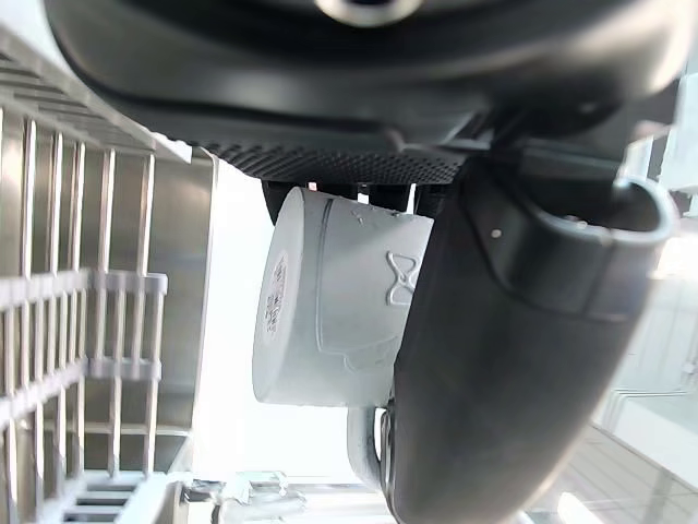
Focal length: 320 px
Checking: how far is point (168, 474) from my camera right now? Somewhere near 36.0 cm.
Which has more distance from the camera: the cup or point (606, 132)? The farther one is the cup.
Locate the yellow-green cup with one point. I'd need a view that shows the yellow-green cup, and this one doesn't.
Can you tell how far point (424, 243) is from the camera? About 9.1 cm.
